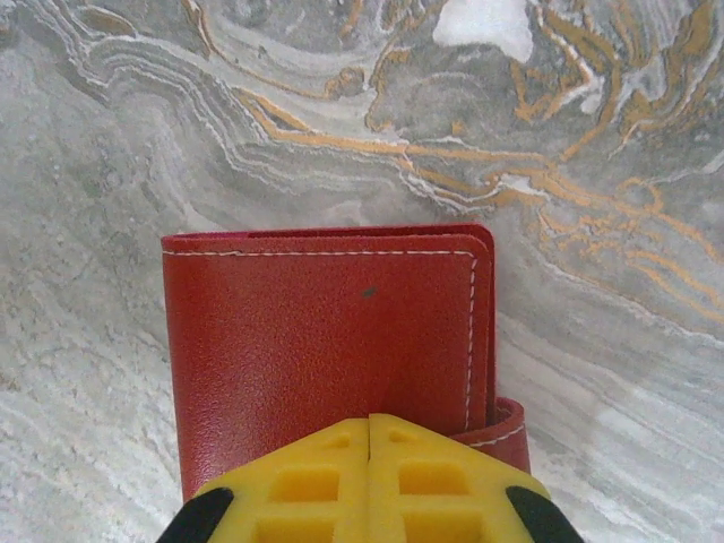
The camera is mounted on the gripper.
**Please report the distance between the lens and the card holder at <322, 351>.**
9.3 cm

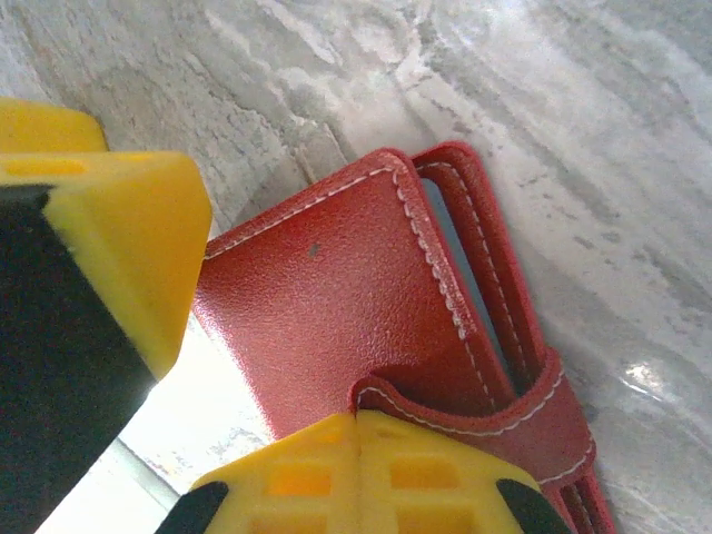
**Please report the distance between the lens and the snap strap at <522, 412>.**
7.0 cm

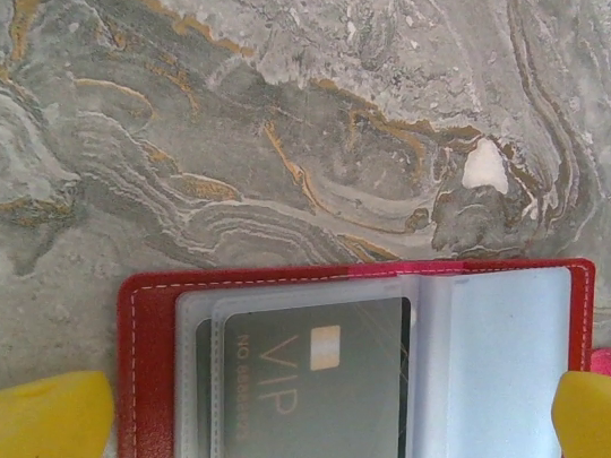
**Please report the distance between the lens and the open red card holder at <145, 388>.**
10.0 cm

